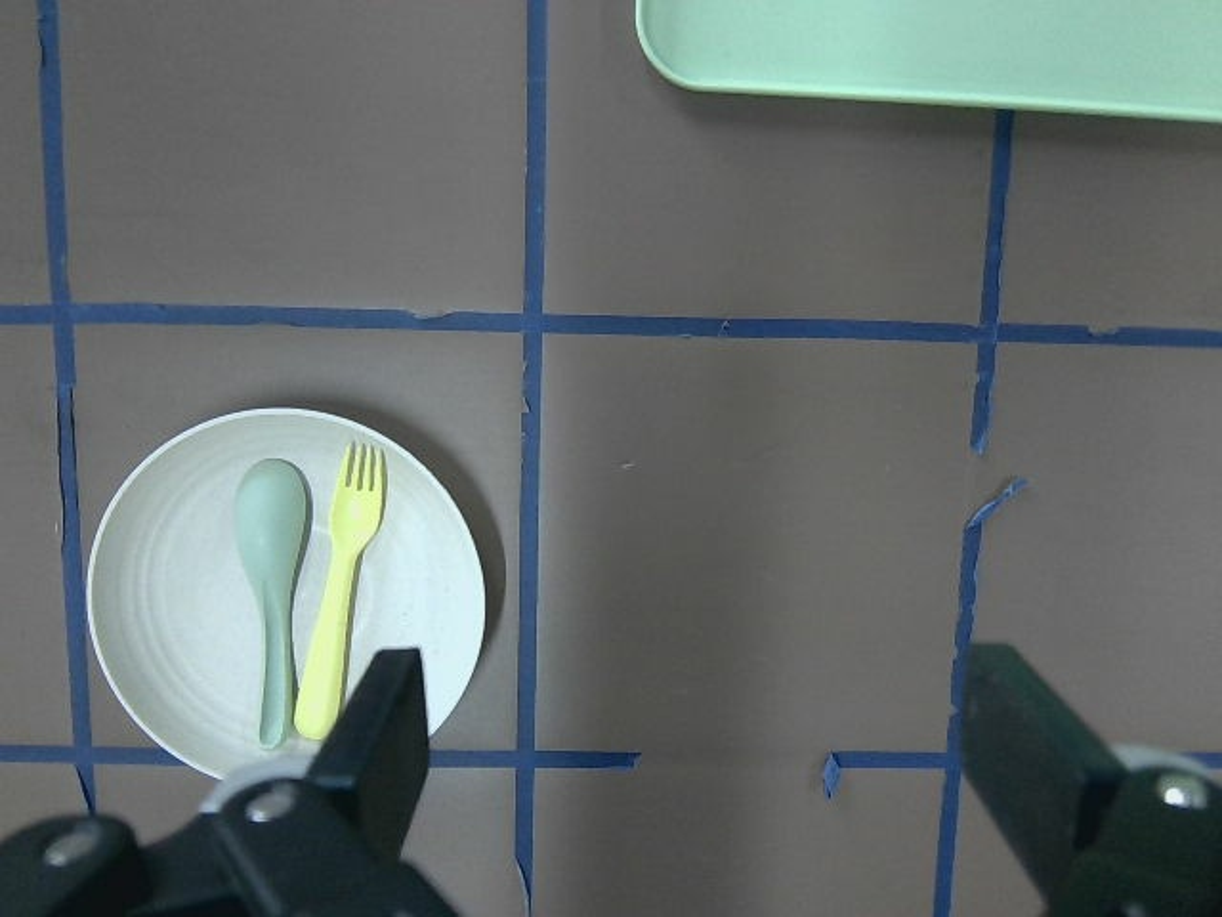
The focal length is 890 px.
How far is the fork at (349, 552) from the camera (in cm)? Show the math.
Real size ≈ 15.4 cm
Opposite edges: (316, 737), (368, 446)
Apparent size = sqrt((368 - 316)^2 + (737 - 446)^2) = 296 px
Distance from the camera = focal length * real size / apparent size = 890 * 15.4 / 296 = 46.3 cm
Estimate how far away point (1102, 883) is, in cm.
7.9
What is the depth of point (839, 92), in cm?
44.1
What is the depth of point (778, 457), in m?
0.473
